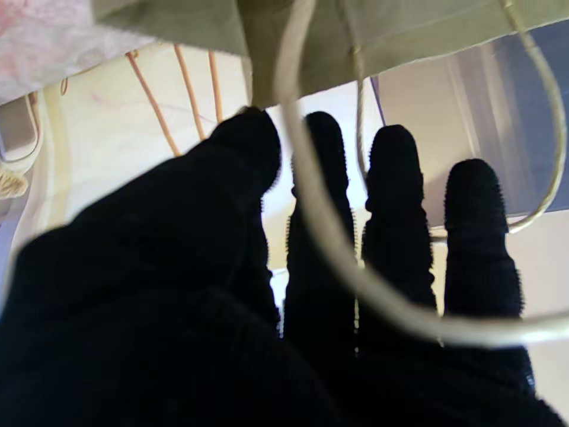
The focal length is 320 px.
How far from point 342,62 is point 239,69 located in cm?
40.8

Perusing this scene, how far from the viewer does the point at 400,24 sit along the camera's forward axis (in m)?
0.17

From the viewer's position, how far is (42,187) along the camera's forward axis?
0.69 meters

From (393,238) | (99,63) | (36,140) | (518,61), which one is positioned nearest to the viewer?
(393,238)

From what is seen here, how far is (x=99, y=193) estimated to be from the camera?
65.1cm

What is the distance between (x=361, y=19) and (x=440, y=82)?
0.33 meters

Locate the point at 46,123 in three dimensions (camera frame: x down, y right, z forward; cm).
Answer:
(-18.6, -48.6, 70.1)

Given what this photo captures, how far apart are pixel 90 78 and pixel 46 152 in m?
0.18

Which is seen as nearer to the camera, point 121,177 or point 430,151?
point 430,151

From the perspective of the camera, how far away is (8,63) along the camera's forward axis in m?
0.54

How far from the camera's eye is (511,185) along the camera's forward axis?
1.364 ft

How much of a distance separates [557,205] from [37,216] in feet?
2.94

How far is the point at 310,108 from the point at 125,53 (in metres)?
0.37

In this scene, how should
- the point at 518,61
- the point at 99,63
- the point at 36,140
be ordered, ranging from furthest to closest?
the point at 36,140, the point at 99,63, the point at 518,61

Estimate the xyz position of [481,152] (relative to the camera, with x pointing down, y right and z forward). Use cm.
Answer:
(-8.5, 27.4, 42.6)

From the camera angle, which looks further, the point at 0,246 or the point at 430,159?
the point at 0,246

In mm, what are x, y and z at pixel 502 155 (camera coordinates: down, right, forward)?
(-79, 298, 416)

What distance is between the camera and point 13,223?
0.68 meters

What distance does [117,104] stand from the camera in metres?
0.63

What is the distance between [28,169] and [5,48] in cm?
28.4

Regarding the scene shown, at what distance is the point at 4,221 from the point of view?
68.5 centimetres

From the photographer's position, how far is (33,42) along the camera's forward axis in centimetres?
49.9

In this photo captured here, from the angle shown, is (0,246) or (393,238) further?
(0,246)
